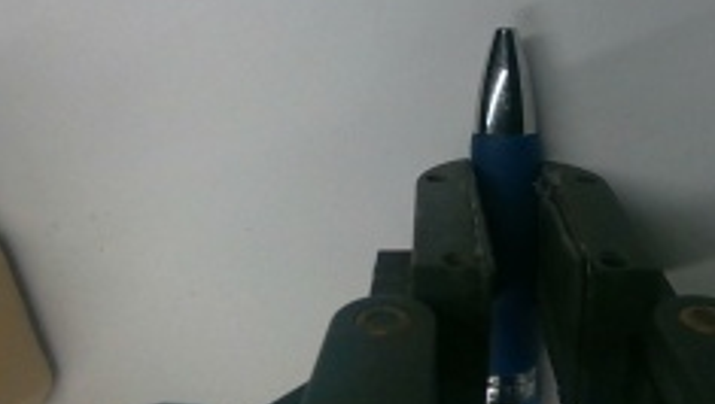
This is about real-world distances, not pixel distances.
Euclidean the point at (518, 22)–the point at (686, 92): 0.028 m
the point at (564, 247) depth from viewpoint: 0.074 m
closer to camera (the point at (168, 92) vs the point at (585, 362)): The point at (585, 362)
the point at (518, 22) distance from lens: 0.100 m
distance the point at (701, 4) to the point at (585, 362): 0.052 m
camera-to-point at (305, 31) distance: 0.123 m
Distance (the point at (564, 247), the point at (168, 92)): 0.100 m
